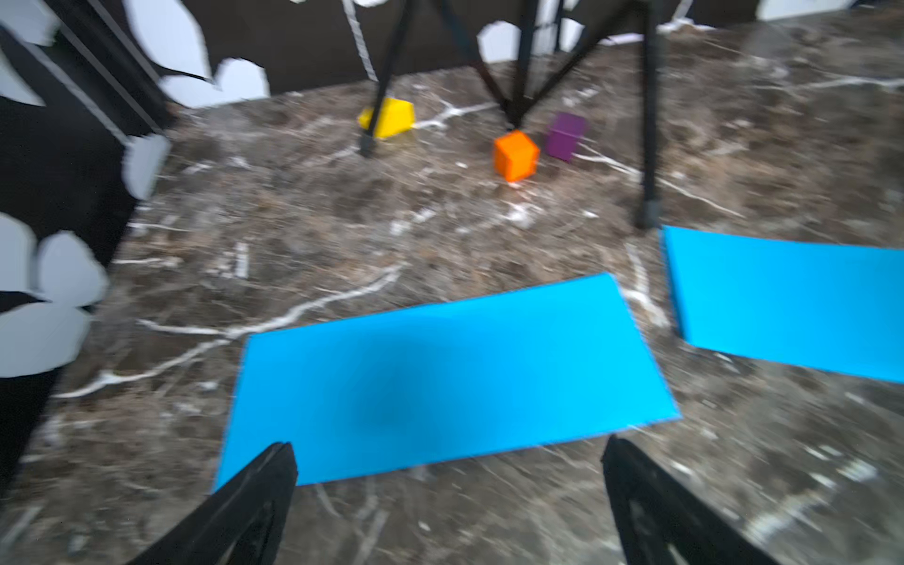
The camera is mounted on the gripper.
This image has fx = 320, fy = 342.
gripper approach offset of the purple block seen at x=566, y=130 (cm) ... 27.2
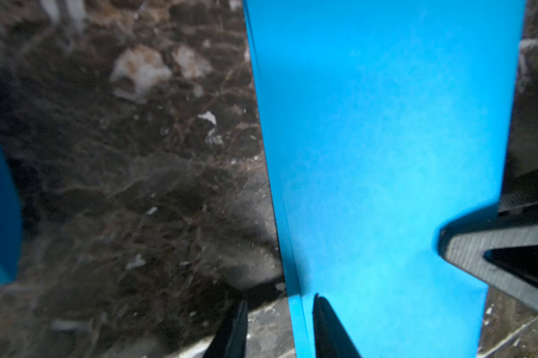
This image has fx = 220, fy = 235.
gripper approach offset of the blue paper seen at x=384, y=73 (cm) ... 3.4
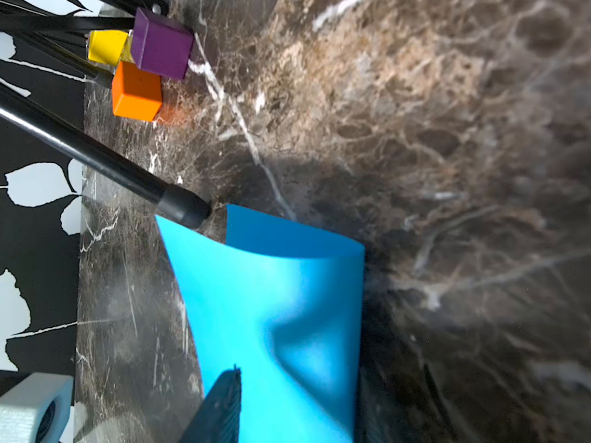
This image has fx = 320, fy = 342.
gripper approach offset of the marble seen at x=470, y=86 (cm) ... 2.2
